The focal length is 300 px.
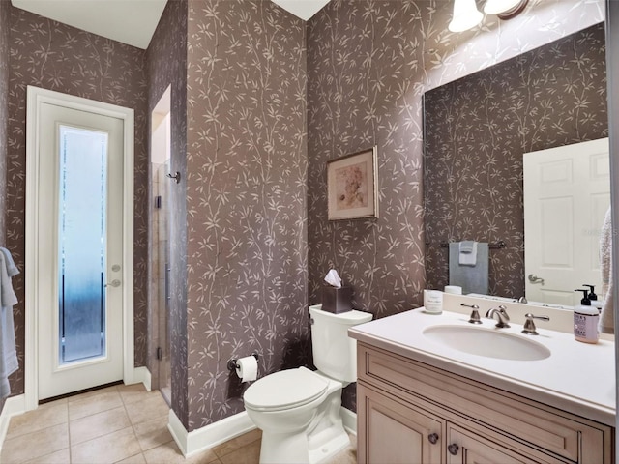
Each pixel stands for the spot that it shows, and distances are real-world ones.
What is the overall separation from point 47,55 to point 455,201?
121 inches

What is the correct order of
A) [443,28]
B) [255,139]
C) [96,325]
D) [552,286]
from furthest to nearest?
[96,325], [255,139], [443,28], [552,286]

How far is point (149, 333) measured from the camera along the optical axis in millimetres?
2527

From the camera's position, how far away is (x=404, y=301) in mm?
1617

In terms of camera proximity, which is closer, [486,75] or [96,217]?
[486,75]

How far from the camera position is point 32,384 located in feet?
7.00

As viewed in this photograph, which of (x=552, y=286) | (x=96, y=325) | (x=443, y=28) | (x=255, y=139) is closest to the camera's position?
(x=552, y=286)

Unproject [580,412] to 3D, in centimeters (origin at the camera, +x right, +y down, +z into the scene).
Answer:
(60, 40, 66)

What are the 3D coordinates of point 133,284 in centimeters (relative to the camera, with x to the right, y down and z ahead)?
(-152, 46, 257)

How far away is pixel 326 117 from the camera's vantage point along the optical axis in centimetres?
209

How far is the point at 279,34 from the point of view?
213cm

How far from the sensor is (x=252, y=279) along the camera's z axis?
6.40 ft

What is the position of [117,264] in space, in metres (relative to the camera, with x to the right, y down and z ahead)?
(-1.63, 0.28, 2.53)

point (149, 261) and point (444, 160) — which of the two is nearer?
point (444, 160)

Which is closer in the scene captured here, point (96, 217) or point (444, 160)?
point (444, 160)

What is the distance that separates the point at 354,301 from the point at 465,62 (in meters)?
1.40

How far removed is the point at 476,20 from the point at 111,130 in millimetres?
2714

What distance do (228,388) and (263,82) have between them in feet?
6.56

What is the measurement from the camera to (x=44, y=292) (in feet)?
7.29

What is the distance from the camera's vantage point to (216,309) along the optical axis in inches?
70.2

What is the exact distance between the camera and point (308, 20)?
2279 mm

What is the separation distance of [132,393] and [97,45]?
286cm

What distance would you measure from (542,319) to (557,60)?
990 millimetres
